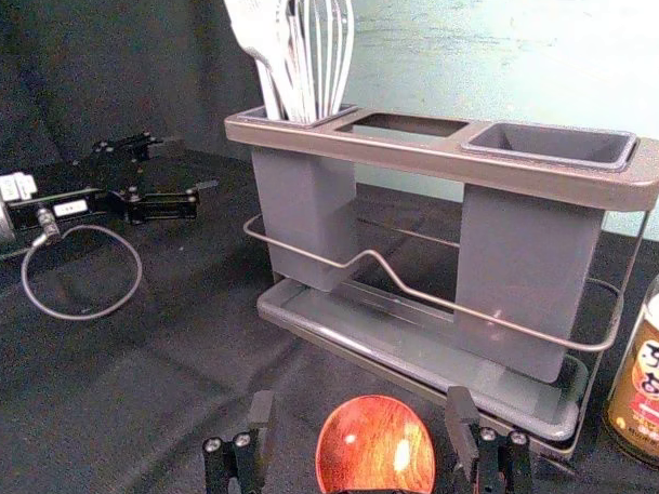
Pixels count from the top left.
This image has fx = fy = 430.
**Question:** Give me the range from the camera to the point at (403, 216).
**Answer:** It's 490 millimeters away.

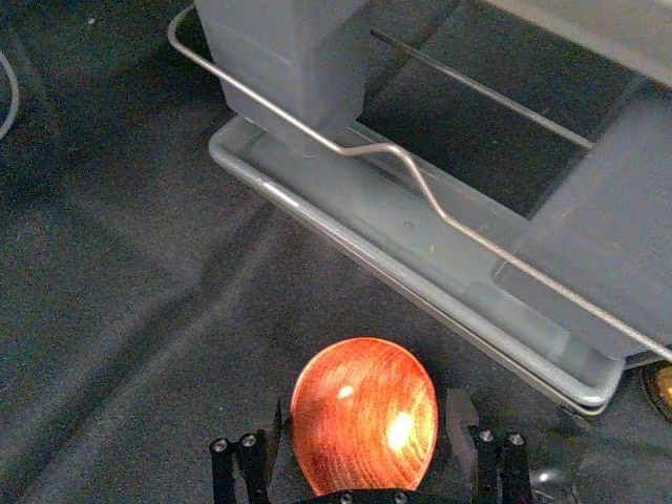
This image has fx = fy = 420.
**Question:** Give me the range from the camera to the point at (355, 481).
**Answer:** It's 161 millimeters away.

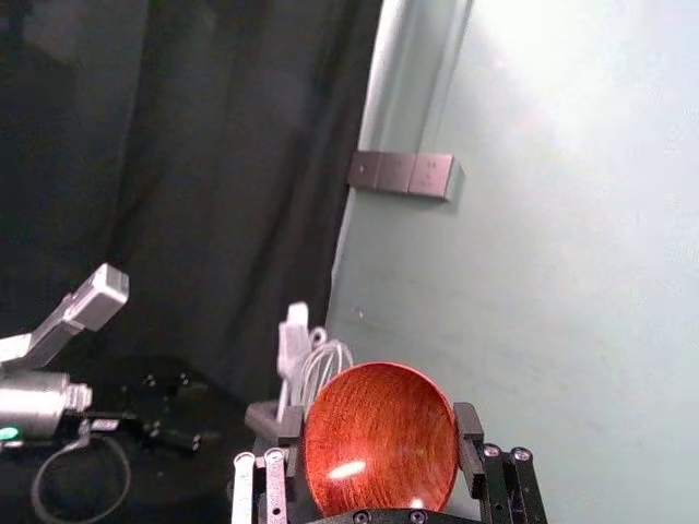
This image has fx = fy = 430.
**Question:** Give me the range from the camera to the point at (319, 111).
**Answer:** It's 986 millimeters away.

